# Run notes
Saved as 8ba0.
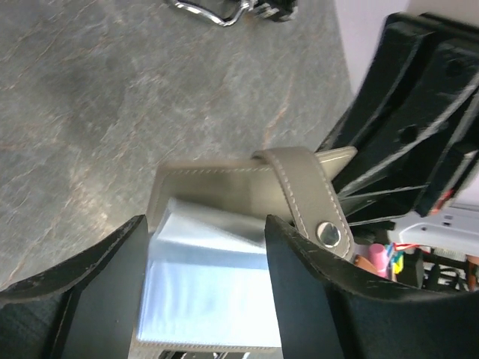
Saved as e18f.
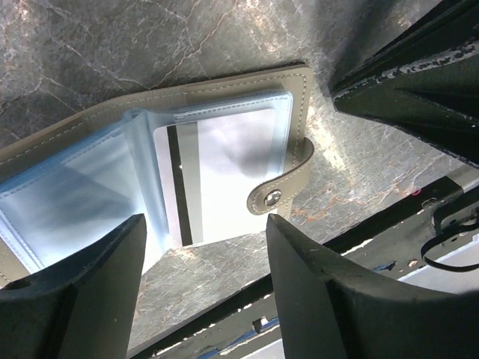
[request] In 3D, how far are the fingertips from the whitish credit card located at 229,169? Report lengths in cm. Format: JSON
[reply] {"estimate_cm": 2.8}
